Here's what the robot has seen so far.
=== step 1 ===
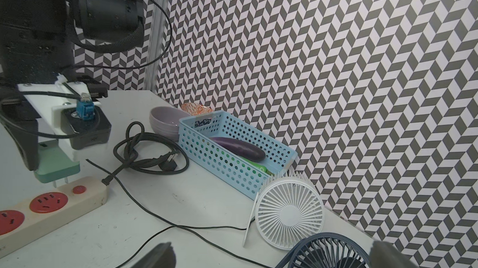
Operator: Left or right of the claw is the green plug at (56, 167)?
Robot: Left
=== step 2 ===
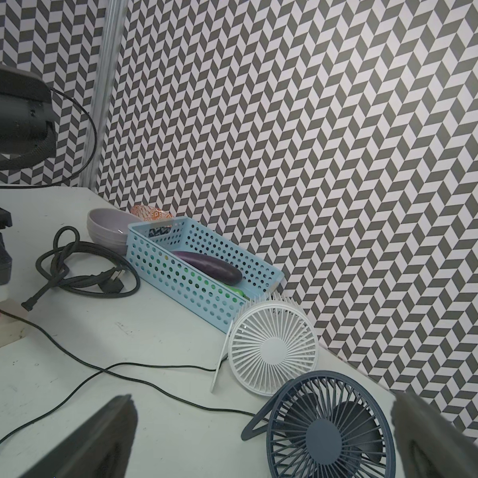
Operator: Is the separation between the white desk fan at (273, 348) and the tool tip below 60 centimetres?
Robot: Yes
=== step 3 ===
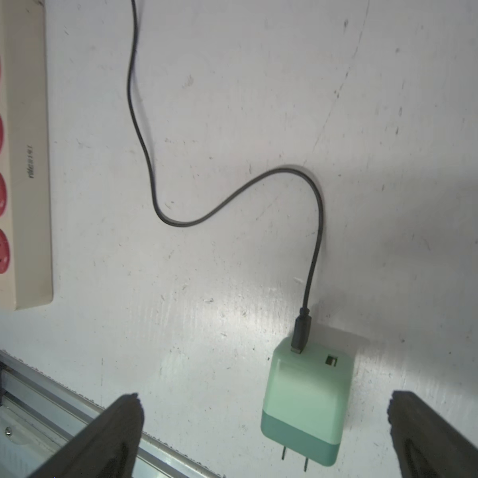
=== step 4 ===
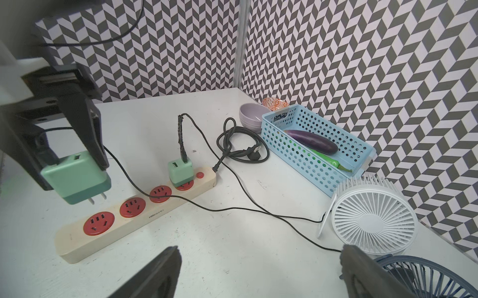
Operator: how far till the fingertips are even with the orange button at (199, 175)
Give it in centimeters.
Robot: Approximately 24.9 centimetres
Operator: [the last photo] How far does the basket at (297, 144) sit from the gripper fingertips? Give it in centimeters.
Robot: Approximately 36.7 centimetres
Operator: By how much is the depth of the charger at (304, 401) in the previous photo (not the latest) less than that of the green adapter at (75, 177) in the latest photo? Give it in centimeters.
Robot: 6.4 centimetres
